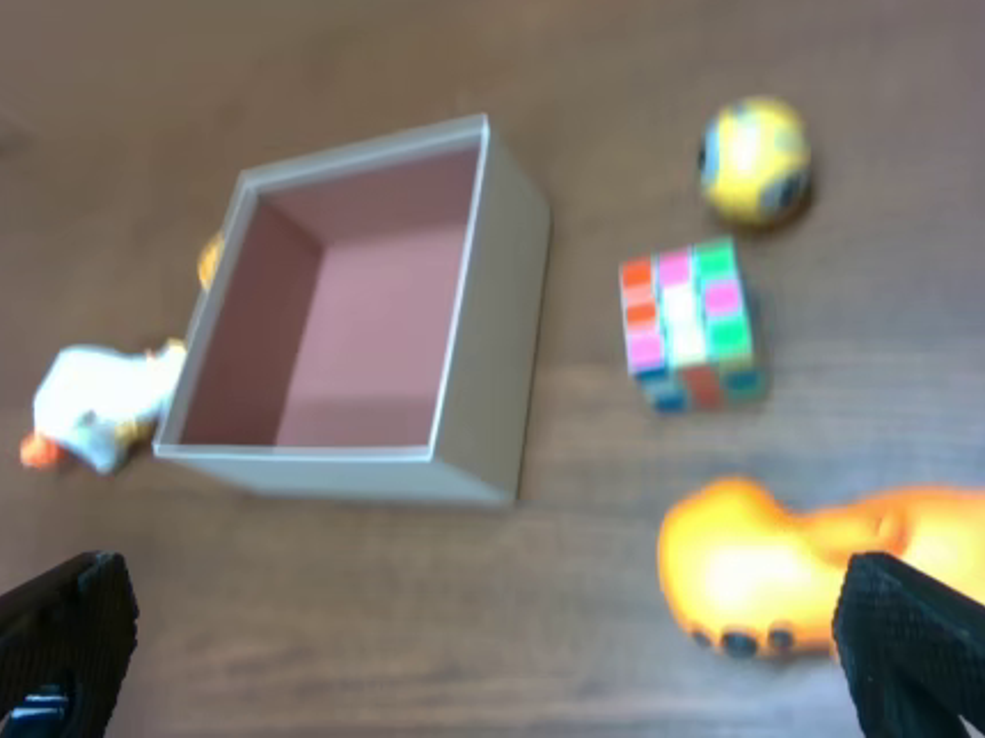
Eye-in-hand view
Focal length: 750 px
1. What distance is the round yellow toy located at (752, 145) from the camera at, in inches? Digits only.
14.5
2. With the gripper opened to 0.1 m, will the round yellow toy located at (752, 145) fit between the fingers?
Yes
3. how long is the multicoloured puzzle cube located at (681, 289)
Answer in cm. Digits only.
7.8
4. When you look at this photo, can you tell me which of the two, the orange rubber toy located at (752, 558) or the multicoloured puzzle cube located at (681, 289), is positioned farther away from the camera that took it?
multicoloured puzzle cube
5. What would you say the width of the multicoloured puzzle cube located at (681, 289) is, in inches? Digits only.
2.2
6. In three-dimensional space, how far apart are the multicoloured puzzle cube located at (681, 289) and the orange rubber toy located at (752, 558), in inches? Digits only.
4.9
